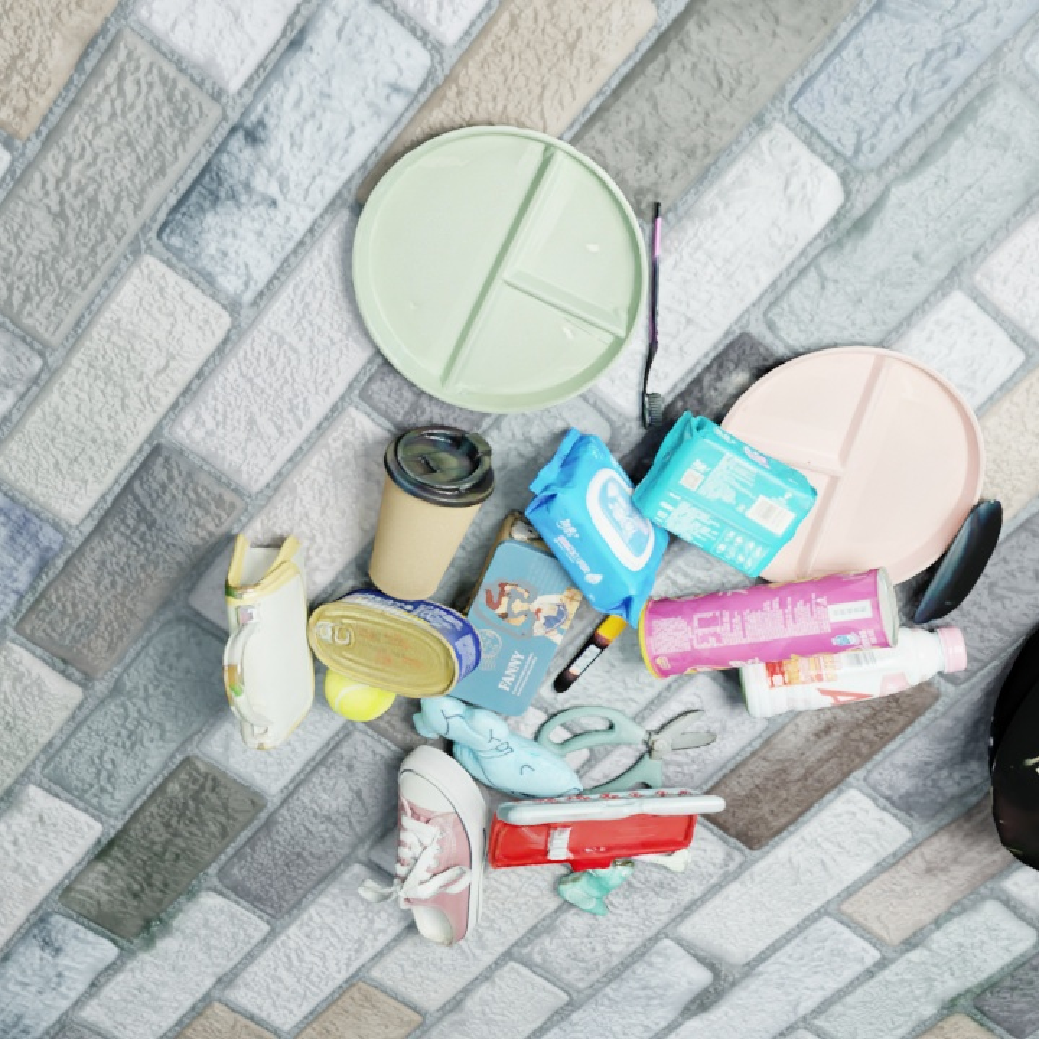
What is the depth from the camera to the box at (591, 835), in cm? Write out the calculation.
Edge pixels: (490, 825), (724, 808)
Actual size across the view ≈ 21.7 cm
Size in pixels = sqrt((724 - 490)^2 + (825 - 808)^2) = 235 px
Focal length ≈ 1320 px
Distance from the camera = focal length * actual size / size in pixels = 1320 * 21.7 / 235 = 121.9 cm
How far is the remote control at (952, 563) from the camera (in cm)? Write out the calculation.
Edge pixels: (1000, 503), (919, 624)
Actual size across the view ≈ 12.5 cm
Size in pixels = sqrt((1000 - 919)^2 + (624 - 503)^2) = 146 px
Distance from the camera = focal length * actual size / size in pixels = 1320 * 12.5 / 146 = 113.0 cm
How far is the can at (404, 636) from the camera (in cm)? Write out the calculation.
Edge pixels: (308, 618), (476, 667)
Actual size across the view ≈ 15.0 cm
Size in pixels = sqrt((476 - 308)^2 + (667 - 618)^2) = 175 px
Distance from the camera = focal length * actual size / size in pixels = 1320 * 15.0 / 175 = 113.1 cm
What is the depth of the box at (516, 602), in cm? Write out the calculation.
Edge pixels: (524, 518), (452, 696)
Actual size across the view ≈ 16.9 cm
Size in pixels = sqrt((524 - 452)^2 + (696 - 518)^2) = 192 px
Distance from the camera = focal length * actual size / size in pixels = 1320 * 16.9 / 192 = 116.2 cm
